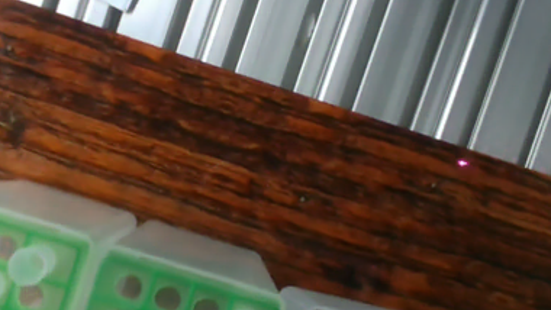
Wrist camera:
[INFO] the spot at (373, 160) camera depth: 41.8 centimetres
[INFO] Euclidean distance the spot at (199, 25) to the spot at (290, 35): 5.8 centimetres
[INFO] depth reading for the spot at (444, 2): 42.2 centimetres
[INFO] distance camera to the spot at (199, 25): 41.3 centimetres
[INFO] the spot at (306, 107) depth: 41.5 centimetres
